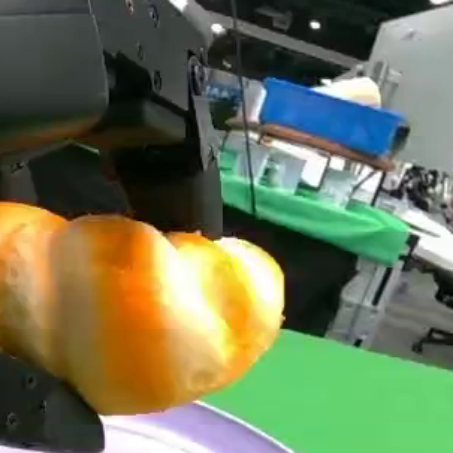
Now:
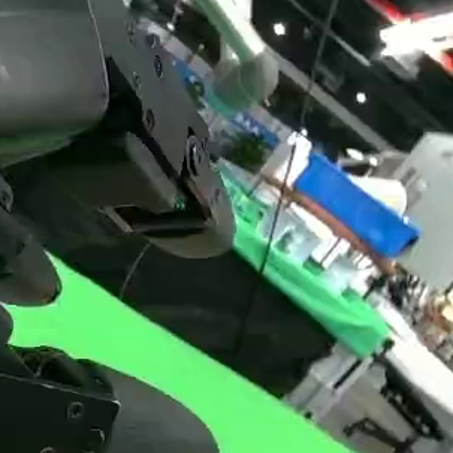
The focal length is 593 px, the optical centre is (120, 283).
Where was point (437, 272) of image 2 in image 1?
[441, 157]
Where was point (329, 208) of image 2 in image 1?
[303, 128]
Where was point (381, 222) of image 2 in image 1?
[360, 119]
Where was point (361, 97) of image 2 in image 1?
[315, 25]
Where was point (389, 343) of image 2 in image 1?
[413, 238]
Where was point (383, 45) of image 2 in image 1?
out of view
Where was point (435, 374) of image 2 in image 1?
out of view
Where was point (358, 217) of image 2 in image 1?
[335, 125]
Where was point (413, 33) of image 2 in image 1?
out of view
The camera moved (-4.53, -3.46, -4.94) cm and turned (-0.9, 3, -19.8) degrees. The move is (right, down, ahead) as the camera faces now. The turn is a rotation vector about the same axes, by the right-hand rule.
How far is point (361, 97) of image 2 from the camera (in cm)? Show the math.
In image 1: (315, 25)
Lens distortion: small
Corrected for the turn = (315, 25) rotated by (0.9, -3, 19.8) degrees = (359, 94)
Parallax in y = 94 − 97 = -3 px, too small to triangulate
Depth by eye ≈ 582.2 cm
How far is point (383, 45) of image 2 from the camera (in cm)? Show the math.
In image 1: out of view, so can't triangulate
Depth by eye ≈ 565.5 cm
